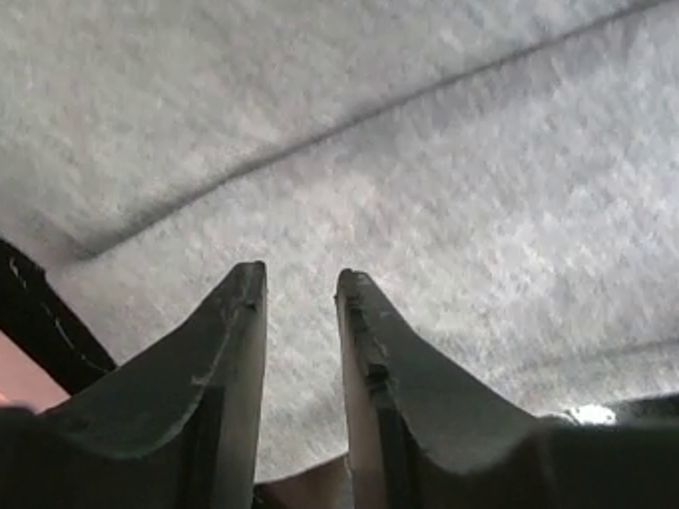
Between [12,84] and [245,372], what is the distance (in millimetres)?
111

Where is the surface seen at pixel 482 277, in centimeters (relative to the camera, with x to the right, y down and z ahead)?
(3.5, 0.5, 19.2)

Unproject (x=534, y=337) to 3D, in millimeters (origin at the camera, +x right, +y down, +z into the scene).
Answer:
(50, 21, 203)

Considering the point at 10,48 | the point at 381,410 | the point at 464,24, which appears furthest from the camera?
the point at 10,48

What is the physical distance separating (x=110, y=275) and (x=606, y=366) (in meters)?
0.133

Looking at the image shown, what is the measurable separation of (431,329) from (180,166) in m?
0.078

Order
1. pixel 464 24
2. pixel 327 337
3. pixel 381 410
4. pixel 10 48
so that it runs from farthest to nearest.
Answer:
1. pixel 327 337
2. pixel 10 48
3. pixel 464 24
4. pixel 381 410

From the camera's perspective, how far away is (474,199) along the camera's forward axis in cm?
17.5

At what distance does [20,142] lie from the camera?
0.191 m

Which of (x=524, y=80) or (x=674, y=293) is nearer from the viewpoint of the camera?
(x=524, y=80)

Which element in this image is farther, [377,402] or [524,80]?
[524,80]

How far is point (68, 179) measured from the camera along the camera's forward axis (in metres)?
0.198

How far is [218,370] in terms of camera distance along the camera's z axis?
94 mm

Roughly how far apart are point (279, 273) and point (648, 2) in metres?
0.112

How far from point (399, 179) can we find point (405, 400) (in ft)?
0.315

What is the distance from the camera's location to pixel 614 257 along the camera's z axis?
17.9 centimetres

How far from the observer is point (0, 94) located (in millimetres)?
182

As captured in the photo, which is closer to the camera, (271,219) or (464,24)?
(464,24)

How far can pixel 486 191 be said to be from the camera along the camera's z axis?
0.173 metres

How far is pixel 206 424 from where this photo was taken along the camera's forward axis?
0.078 m

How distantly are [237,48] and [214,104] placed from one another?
0.055 feet

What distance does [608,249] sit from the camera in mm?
178

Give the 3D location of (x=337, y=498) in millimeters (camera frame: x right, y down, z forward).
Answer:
(-1, 86, 283)
